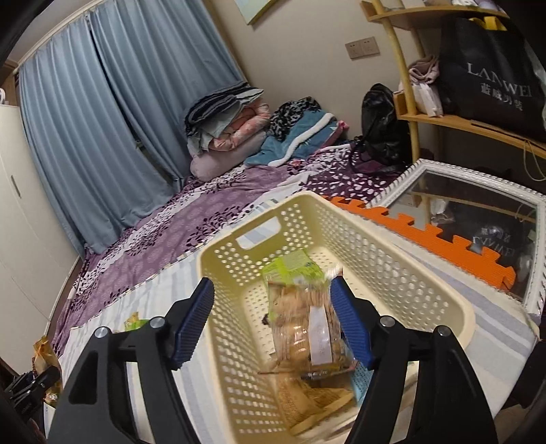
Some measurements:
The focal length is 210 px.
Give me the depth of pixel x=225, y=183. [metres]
The camera is 1.121 m from pixel x=225, y=183.
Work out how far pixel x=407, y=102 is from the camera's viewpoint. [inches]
Roughly 16.8 in.
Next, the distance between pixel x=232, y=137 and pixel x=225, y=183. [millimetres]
roughly 341 mm
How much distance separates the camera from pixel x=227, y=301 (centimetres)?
I'd estimate 26.9 cm.
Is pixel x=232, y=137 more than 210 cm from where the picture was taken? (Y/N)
N
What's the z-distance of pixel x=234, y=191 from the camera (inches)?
Approximately 40.9 in.
